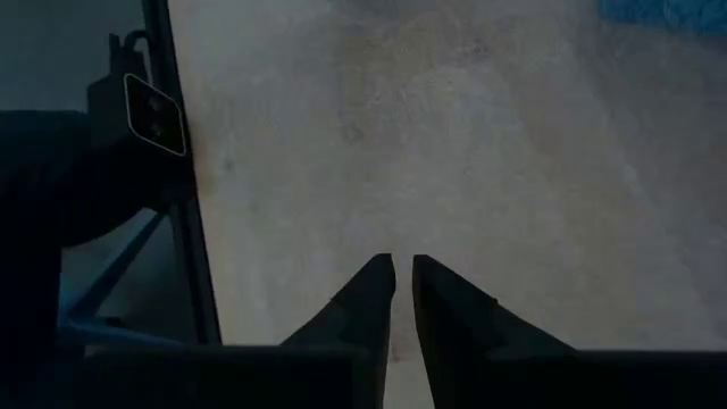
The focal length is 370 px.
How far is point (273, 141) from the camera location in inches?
9.44

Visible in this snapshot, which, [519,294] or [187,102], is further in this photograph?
[187,102]

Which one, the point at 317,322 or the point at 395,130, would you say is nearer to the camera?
the point at 317,322

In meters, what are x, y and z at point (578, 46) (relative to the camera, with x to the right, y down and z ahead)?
(0.128, -0.096, 0.219)

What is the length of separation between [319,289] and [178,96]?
170 millimetres

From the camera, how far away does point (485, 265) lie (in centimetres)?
19.7

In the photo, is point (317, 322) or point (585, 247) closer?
point (317, 322)

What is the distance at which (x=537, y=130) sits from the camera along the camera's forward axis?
0.691ft

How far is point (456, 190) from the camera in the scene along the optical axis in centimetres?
21.0

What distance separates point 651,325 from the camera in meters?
0.176

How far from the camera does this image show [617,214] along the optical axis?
192mm

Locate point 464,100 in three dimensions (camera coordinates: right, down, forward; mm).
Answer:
(60, -64, 223)

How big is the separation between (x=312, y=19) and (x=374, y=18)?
44 mm

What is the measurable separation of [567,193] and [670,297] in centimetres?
6.8

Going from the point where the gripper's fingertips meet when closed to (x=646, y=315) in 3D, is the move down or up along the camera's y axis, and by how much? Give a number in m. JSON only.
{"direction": "down", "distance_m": 0.035}

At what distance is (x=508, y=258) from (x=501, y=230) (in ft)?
0.051

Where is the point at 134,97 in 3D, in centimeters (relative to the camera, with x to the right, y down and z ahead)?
(-13.1, -6.2, 20.8)

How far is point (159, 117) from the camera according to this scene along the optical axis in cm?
22.2

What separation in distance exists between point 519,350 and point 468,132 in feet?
0.584

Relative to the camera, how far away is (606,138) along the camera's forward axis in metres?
0.203

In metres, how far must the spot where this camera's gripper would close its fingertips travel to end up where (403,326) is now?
0.099

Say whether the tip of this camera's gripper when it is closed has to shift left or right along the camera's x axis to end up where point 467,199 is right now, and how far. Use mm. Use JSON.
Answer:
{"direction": "right", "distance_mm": 47}

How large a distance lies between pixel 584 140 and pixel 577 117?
1.4 cm

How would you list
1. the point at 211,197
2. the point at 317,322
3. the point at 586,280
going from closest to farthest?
the point at 317,322, the point at 586,280, the point at 211,197

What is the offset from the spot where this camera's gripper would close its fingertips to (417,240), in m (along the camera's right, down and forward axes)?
(0.019, 0.001, 0.098)

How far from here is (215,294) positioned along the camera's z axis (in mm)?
221

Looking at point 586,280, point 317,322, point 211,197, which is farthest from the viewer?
point 211,197
